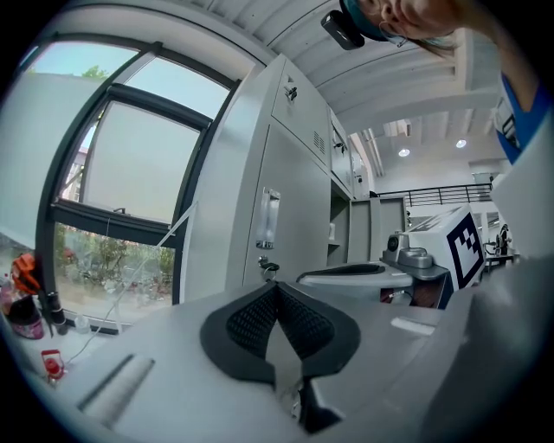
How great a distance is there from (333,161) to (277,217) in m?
0.393

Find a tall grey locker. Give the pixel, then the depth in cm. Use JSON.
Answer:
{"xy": [290, 190], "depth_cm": 28.2}

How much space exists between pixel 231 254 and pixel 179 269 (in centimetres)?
71.8

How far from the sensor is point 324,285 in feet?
0.327

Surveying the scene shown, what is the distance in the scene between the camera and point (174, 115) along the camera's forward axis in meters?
0.634

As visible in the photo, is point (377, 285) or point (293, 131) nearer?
point (377, 285)

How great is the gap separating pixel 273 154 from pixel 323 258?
1.031 ft

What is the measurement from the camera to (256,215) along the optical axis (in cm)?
21.8

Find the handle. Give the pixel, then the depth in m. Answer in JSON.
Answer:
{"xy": [268, 218], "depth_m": 0.235}

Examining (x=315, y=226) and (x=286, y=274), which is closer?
(x=286, y=274)

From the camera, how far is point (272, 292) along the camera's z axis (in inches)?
3.73

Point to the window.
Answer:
(120, 172)

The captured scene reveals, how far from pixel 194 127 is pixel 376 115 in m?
1.946

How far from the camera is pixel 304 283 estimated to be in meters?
0.110

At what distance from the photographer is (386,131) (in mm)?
3523

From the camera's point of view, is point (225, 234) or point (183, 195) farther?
point (183, 195)

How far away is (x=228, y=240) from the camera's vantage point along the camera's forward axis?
190 millimetres

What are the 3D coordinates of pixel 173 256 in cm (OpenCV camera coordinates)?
(-62.2, 22.6, 65.4)

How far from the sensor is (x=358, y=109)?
124.8cm

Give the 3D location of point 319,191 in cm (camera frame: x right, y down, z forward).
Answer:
(12.8, -8.2, 37.3)
